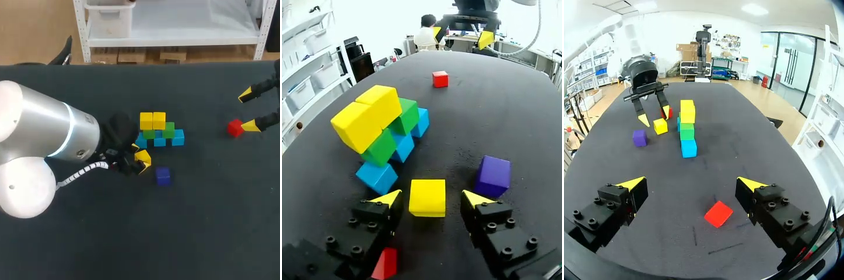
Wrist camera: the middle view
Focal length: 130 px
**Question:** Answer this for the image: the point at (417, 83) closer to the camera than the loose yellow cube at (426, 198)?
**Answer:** Nope.

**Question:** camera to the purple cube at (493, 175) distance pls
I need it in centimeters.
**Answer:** Its depth is about 10.8 cm.

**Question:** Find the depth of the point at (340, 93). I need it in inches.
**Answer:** It's roughly 64.8 in from the lens.

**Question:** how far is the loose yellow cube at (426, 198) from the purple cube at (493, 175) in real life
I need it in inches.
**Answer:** Close to 2.5 in.

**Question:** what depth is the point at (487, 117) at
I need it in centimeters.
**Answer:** The point at (487, 117) sits about 20.5 cm away.

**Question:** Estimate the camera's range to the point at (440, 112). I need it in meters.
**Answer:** It's roughly 0.227 m from the lens.

